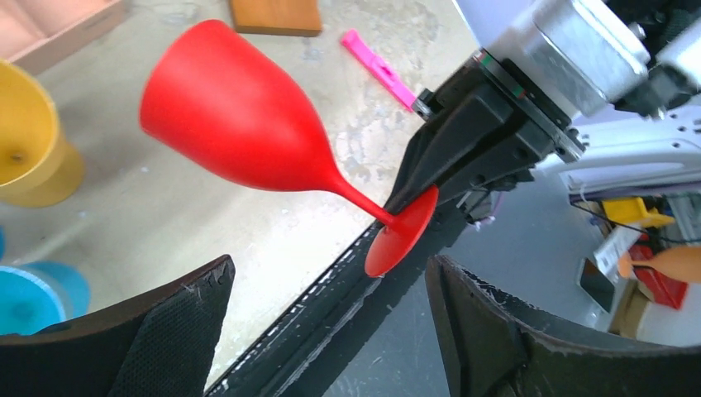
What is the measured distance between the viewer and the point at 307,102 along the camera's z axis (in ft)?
0.710

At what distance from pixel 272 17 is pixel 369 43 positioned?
0.166 metres

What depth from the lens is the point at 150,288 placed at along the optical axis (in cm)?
37.5

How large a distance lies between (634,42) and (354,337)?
44.3 cm

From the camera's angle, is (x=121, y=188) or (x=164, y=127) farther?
(x=121, y=188)

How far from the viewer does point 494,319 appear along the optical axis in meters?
0.091

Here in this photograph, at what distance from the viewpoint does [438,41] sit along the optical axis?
2.112 ft

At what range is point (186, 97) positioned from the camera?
7.17 inches

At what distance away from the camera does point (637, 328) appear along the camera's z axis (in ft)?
7.403

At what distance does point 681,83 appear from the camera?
12.5cm

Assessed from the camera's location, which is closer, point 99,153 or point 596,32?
point 596,32

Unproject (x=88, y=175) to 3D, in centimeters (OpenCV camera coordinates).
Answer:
(-27.2, -2.7, 35.8)

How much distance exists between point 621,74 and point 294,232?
0.391 m

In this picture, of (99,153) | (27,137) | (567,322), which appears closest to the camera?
(567,322)

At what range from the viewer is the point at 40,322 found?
0.931 feet

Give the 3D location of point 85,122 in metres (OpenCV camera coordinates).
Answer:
(-0.278, -0.081, 0.361)

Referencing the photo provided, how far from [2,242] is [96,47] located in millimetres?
213

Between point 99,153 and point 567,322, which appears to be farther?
point 99,153

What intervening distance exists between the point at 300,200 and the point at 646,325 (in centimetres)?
276.7

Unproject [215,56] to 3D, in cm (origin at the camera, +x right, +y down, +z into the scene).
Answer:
(-7.4, -7.6, 18.6)

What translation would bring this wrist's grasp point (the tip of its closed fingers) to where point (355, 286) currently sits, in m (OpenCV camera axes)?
(0.008, 0.093, 0.349)

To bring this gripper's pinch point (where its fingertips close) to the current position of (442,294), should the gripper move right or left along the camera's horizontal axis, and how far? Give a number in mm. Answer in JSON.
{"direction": "right", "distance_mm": 41}

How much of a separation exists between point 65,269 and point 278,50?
1.153ft

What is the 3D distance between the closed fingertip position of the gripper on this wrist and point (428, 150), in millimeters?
102

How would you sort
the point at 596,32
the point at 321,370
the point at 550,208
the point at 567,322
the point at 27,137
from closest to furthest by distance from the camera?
the point at 567,322 < the point at 596,32 < the point at 27,137 < the point at 321,370 < the point at 550,208

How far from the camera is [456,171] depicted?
21.6cm

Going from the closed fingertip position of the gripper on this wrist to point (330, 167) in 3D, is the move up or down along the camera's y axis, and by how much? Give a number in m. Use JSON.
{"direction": "up", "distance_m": 0.046}
